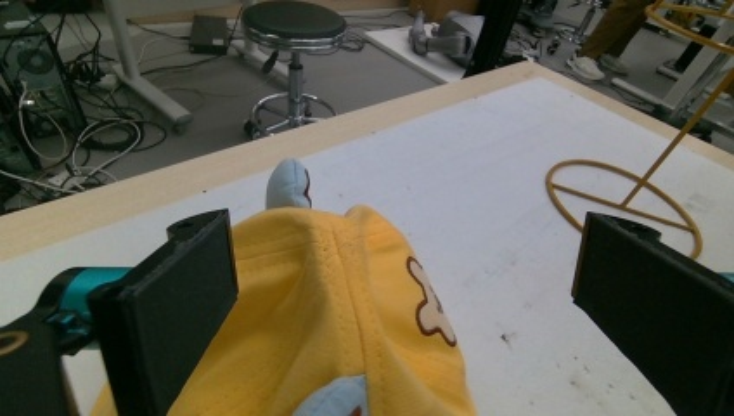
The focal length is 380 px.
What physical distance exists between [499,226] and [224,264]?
314 mm

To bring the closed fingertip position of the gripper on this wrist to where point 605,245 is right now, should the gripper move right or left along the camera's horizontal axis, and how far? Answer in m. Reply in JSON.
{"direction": "right", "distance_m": 0.045}

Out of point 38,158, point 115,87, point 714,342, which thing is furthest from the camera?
point 115,87

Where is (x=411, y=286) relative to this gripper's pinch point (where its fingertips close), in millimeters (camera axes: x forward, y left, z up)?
(64, -11, -30)

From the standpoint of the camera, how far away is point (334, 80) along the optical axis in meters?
1.919

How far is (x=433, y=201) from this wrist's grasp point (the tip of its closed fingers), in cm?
25.6

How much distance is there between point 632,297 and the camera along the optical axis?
0.078 metres

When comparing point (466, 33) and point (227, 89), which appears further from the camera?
point (466, 33)

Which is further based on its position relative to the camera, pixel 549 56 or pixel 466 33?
pixel 549 56

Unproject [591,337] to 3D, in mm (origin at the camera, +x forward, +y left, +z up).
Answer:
(279, -167, -96)

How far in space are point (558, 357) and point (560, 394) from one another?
2.6 centimetres

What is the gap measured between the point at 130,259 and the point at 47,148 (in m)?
1.302

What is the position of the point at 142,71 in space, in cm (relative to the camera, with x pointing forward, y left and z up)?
(167.8, 101.0, 61.1)

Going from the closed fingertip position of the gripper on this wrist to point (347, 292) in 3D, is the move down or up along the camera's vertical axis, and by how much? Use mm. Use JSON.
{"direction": "down", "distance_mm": 21}

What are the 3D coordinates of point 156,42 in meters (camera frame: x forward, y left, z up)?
(1.921, 1.085, 0.851)

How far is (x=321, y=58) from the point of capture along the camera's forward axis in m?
2.091

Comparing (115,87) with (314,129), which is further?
(115,87)

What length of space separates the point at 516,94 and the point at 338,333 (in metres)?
0.566

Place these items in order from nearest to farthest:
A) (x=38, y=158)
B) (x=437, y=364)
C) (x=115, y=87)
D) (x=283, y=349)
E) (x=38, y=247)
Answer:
1. (x=283, y=349)
2. (x=437, y=364)
3. (x=38, y=247)
4. (x=38, y=158)
5. (x=115, y=87)

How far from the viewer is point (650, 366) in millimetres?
73

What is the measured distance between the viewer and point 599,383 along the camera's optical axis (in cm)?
25.3

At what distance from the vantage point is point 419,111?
49.4 centimetres

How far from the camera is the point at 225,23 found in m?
2.114

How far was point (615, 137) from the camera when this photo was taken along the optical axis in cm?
52.7

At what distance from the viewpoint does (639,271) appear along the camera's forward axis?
0.076 m

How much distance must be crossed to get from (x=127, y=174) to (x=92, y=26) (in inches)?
51.92
